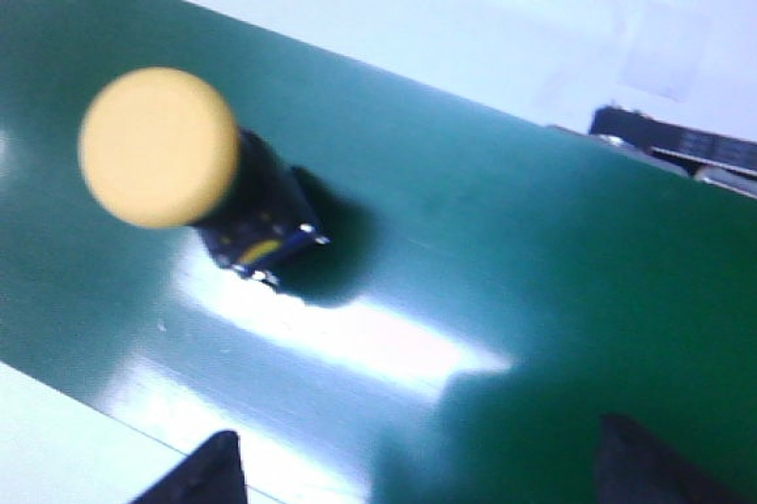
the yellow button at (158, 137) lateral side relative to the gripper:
left
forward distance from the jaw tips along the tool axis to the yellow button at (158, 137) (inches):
2
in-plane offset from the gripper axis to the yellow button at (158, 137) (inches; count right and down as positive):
(-2, -2)
